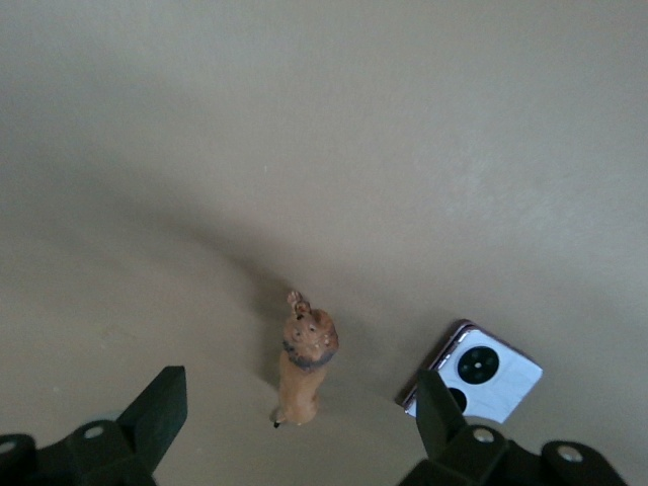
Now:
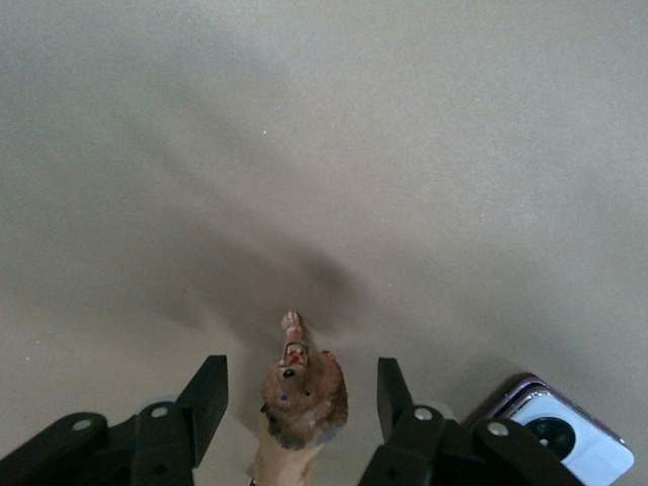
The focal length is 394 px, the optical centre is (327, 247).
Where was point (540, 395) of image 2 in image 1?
[472, 332]
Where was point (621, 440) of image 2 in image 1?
[532, 359]
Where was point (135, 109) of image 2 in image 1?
[175, 160]
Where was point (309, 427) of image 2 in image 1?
[315, 348]
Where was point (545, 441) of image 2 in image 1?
[479, 364]
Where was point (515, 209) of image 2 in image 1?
[439, 204]
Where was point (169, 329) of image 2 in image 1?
[206, 313]
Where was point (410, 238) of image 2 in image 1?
[371, 231]
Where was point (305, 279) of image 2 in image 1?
[301, 267]
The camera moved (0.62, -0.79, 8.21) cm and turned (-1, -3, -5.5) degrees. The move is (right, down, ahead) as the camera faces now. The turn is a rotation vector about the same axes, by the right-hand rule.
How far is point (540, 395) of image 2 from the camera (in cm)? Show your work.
Same point in image 1: (472, 332)
Lens distortion: small
Corrected for the turn = (472, 332) rotated by (1, 3, 5.5) degrees = (487, 341)
Disparity in y = 341 − 395 = -54 px
Pixels from centre = 341 − 247 = 94 px
Depth = (focal length × move down − pixels from centre × move ahead) / disparity = (394 × (-0.79) − 94 × 8.21) / (-54) = (-311.26 − 771.74) / (-54) = -1083 / (-54) = 20.1 cm
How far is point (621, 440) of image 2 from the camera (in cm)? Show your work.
Same point in image 1: (532, 359)
Lens distortion: small
Corrected for the turn = (532, 359) rotated by (1, 3, 5.5) degrees = (546, 375)
Disparity in x = 546 − 621 = -75 px
Pixels from centre = 546 − 327 = 219 px
Depth = (focal length × move right − pixels from centre × move ahead) / disparity = (394 × 0.62 − 219 × 8.21) / (-75) = (244.28 − 1797.99) / (-75) = -1553.71 / (-75) = 20.7 cm
